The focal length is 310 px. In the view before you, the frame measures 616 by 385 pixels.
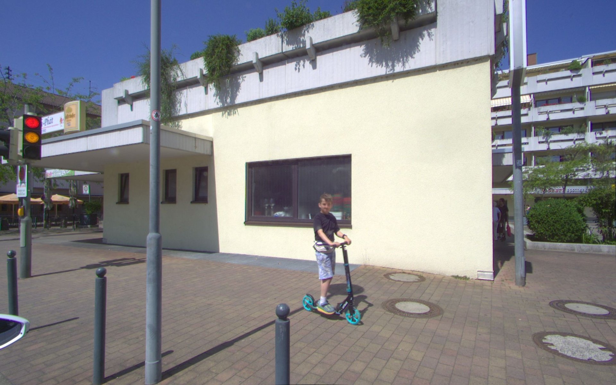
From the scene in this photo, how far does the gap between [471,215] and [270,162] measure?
184 inches

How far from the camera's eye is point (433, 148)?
20.1 ft

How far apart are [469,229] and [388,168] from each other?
189cm

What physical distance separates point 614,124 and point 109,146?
40723 millimetres

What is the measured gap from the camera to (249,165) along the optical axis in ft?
27.3

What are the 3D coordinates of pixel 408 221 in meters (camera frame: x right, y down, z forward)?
(2.01, 0.45, 6.29)

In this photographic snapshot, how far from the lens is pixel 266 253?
7881 mm

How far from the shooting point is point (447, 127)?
600 cm

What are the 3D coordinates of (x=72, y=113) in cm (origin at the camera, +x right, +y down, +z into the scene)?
(-632, -219, 843)

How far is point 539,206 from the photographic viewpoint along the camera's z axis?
10575 millimetres

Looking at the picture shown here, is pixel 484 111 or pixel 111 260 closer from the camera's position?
pixel 484 111

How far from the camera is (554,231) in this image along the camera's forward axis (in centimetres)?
989

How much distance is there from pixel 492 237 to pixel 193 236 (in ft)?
24.0

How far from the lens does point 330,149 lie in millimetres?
7112

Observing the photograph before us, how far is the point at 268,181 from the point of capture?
419 inches

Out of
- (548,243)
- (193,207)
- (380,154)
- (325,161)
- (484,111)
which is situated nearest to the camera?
(484,111)

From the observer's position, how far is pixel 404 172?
6.37m

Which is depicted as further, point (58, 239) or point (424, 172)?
point (58, 239)

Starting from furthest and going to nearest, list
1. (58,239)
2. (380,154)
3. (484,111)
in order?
(58,239) > (380,154) > (484,111)

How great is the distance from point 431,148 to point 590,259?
629 cm

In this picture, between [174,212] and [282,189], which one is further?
[282,189]

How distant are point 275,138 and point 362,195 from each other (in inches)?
103

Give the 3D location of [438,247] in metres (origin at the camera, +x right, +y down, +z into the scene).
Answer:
(2.49, 0.91, 6.03)
